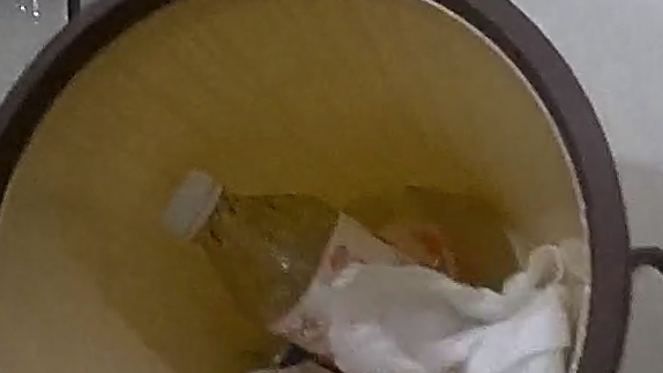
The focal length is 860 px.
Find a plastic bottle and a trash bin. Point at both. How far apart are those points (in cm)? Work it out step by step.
Plastic bottle: pixel (268, 248), depth ≈ 40.5 cm
Trash bin: pixel (339, 66), depth ≈ 35.5 cm
Difference across the image ≈ 8.6 cm
Depth difference = 40.5 − 35.5 = 5.0 cm
Total distance = √(difference across the image² + depth difference²) = √(8.6² + 5.0²) = 9.9 cm
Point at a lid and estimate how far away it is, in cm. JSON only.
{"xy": [192, 201], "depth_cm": 40.0}
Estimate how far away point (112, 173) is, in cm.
36.6
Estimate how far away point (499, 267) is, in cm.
49.2
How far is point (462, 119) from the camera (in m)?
0.366
